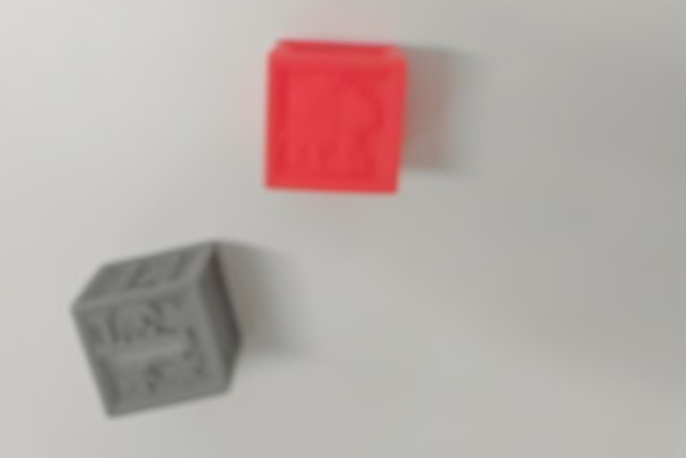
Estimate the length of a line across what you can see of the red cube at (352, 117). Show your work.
Actual size ≈ 5.4 cm
Edge pixels: (267, 113), (403, 120)
Size in pixels = √((403 − 267)² + (120 − 113)²) = 136 px
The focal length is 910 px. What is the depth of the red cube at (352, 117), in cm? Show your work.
Distance from the camera = focal length × actual size ÷ size in pixels = 910 × 5.4 ÷ 136 = 36.1 cm
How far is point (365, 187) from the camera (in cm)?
36.3
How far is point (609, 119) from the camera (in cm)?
40.7
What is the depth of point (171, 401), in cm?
39.0
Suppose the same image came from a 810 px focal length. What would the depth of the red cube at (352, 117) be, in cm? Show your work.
Distance from the camera = focal length × actual size ÷ size in pixels = 810 × 5.4 ÷ 136 = 32.2 cm
